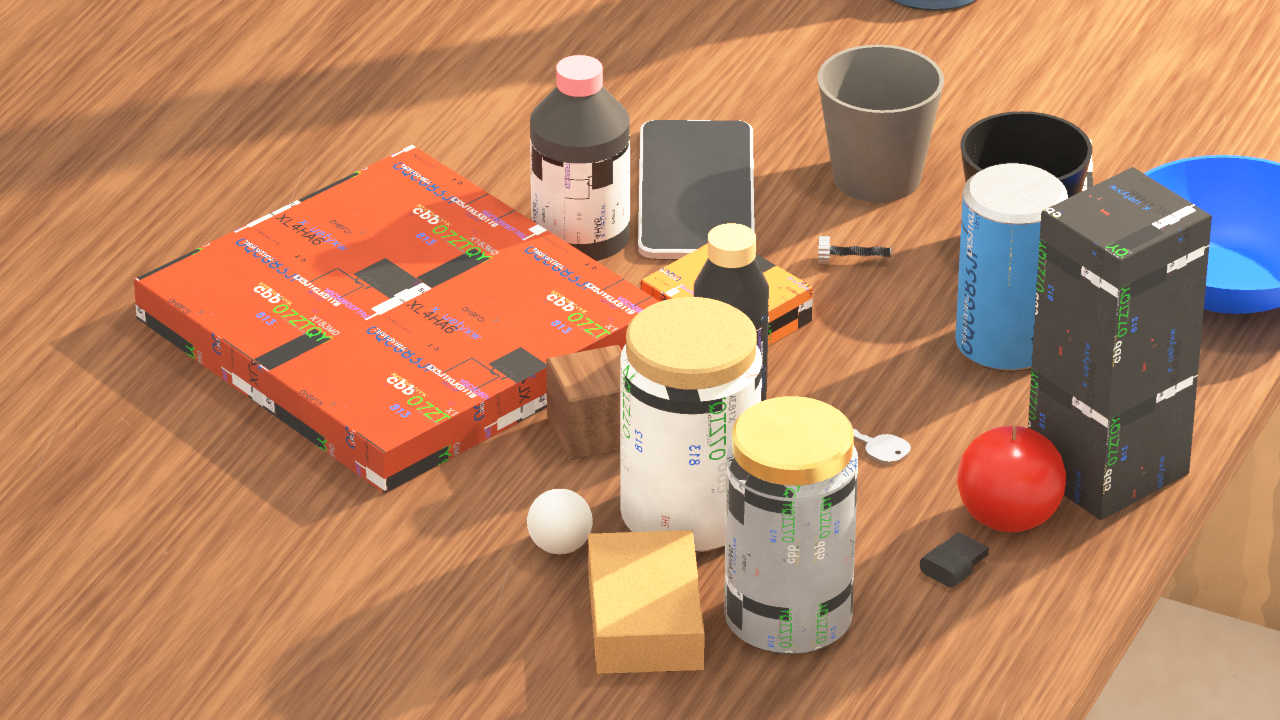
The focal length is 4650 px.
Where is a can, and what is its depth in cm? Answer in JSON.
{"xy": [1001, 263], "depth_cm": 293.4}
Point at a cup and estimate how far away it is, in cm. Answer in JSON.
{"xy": [879, 118], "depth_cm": 309.1}
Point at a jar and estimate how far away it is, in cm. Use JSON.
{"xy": [790, 525], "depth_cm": 269.2}
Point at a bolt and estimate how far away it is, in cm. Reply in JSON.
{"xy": [846, 250], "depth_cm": 307.7}
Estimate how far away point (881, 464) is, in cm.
290.7
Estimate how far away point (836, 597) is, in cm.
273.8
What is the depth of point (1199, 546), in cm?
405.5
